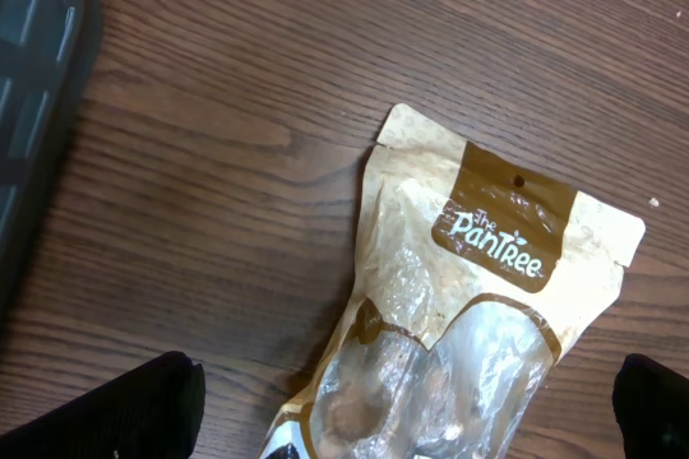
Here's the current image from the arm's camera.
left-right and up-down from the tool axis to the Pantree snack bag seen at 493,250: Right by 5 cm, down by 3 cm.
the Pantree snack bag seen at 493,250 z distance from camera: 21 cm.
